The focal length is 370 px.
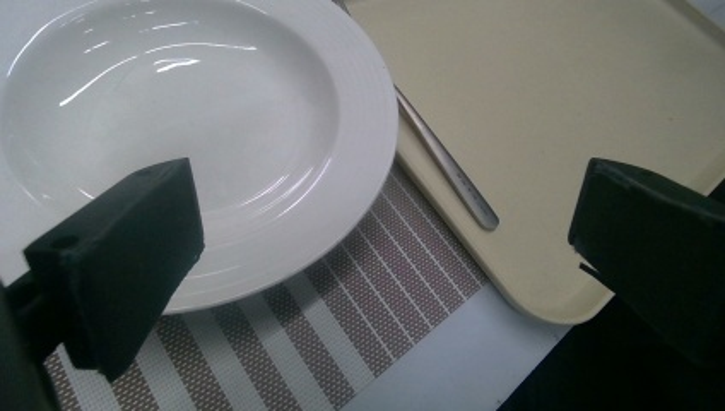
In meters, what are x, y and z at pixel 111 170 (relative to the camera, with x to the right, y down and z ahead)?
(-0.122, -0.017, 0.180)

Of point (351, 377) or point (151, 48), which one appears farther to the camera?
point (151, 48)

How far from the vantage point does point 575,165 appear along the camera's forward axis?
24.7 centimetres

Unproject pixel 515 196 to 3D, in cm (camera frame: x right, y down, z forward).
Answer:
(9.6, -0.5, 22.9)

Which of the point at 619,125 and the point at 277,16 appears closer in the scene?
the point at 277,16

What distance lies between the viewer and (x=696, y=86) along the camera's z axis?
1.043ft

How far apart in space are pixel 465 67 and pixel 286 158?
15.1 cm

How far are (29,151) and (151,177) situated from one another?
0.472 feet

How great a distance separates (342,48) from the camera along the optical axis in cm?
21.5

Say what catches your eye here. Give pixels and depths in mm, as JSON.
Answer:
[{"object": "plate", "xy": [212, 129], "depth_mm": 201}, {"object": "fork handle", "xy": [445, 163], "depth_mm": 224}]

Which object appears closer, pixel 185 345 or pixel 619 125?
pixel 185 345

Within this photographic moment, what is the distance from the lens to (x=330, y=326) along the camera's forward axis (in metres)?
0.175

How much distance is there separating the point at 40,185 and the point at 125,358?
0.146m

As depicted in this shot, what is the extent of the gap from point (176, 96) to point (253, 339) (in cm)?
13.8

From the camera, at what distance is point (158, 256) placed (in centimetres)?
7.0

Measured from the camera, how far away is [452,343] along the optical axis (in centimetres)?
18.4

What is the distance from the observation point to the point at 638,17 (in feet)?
1.133

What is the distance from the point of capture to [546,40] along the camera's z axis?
0.975 ft
